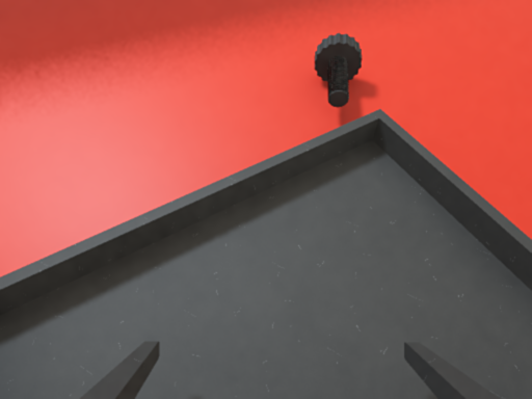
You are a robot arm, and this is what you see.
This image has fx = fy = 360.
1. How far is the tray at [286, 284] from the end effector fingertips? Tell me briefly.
The fingertips are 4.8 cm from the tray.
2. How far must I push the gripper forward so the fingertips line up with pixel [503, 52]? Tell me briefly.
About 17.7 cm, forward only.
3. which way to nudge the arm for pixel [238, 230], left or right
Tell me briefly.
Going by the photo, left.
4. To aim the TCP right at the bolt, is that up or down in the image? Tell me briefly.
In the picture, up.
